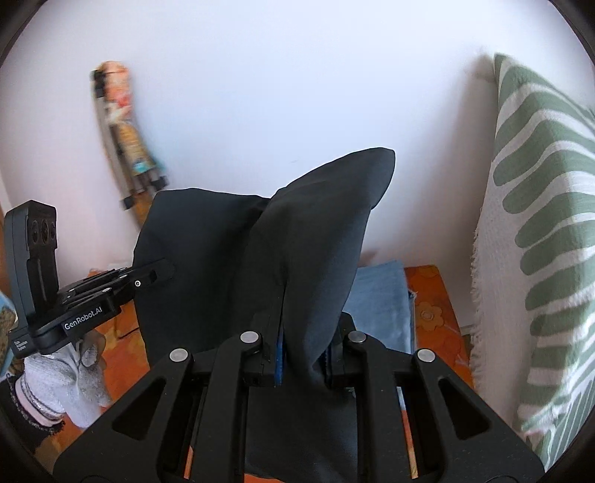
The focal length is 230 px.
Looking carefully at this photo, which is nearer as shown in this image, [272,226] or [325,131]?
[272,226]

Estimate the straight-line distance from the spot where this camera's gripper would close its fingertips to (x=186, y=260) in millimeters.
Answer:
104

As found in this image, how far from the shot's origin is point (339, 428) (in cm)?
7.5

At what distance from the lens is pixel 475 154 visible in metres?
0.27

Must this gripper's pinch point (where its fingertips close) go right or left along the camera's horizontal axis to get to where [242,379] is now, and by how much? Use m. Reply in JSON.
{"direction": "left", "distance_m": 0.018}

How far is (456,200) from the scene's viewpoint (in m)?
0.32

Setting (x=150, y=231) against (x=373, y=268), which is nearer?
(x=150, y=231)

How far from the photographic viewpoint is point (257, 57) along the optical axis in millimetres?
236

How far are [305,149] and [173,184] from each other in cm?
24.6

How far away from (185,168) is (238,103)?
14.8 centimetres

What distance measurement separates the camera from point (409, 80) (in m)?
0.23

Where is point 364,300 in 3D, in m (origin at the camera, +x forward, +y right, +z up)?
(0.330, 0.101, -0.100)

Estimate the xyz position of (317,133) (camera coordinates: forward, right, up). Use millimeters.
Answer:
(296, 27, 141)

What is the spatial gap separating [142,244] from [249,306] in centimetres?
12.4

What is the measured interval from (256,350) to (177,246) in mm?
142

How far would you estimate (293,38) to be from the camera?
0.705ft

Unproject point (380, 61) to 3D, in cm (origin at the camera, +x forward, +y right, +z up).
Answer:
(22.0, 10.7, 22.6)

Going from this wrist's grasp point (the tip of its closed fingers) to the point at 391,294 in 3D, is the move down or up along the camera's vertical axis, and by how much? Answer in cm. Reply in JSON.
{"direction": "down", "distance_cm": 5.3}

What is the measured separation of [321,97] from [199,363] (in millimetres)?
309

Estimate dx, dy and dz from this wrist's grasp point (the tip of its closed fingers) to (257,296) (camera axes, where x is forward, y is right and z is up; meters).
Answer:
(0.003, -0.025, 0.000)

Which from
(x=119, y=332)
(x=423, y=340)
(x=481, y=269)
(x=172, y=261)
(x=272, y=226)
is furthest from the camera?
(x=119, y=332)

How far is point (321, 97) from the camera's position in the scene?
10.39 inches

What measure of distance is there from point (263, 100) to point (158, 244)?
0.23 metres

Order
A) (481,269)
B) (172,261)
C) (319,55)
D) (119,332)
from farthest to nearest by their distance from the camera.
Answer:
(119,332) → (481,269) → (319,55) → (172,261)

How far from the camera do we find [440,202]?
1.072 ft

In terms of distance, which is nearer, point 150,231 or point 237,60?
point 150,231

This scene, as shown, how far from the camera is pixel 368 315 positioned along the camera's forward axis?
30.9 cm
